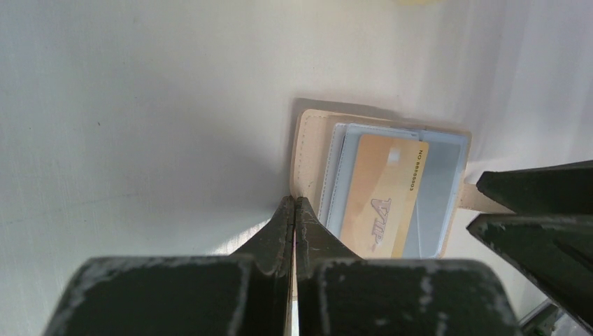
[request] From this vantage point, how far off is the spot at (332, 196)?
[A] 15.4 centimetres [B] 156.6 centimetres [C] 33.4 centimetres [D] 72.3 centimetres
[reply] [A] 15.4 centimetres
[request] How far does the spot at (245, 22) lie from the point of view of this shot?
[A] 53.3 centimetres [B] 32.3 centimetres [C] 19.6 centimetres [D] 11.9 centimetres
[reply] [D] 11.9 centimetres
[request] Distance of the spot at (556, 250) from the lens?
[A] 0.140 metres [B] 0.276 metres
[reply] [A] 0.140 metres
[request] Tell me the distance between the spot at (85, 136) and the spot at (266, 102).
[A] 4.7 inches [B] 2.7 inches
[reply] [B] 2.7 inches
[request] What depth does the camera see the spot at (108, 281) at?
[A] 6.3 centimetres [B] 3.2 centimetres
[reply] [B] 3.2 centimetres
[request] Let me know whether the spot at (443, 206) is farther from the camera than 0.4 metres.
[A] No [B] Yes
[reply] [A] No
